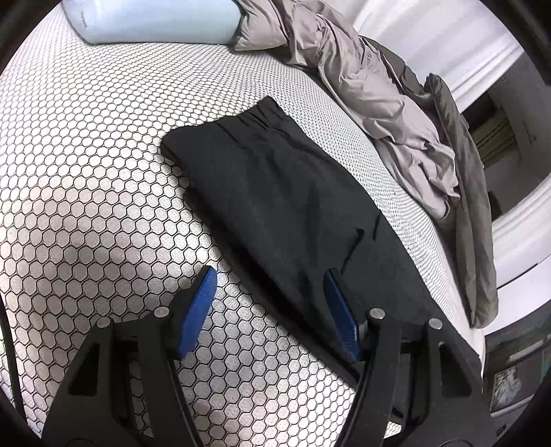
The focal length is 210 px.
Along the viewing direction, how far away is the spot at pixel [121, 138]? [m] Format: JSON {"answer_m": 0.132}
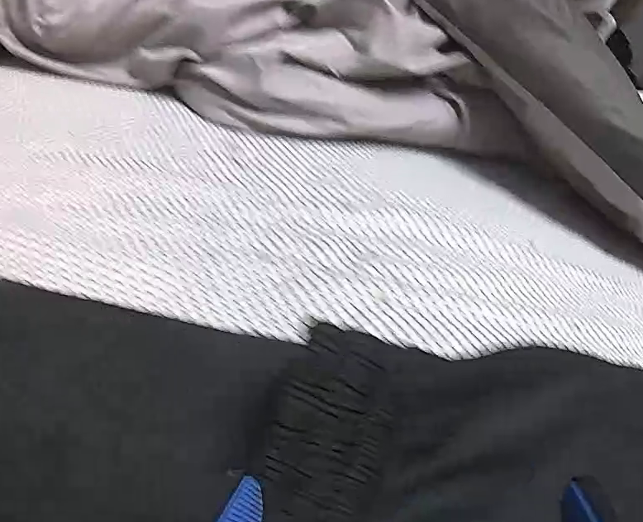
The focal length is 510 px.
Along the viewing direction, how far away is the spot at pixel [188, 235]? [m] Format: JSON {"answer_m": 0.405}
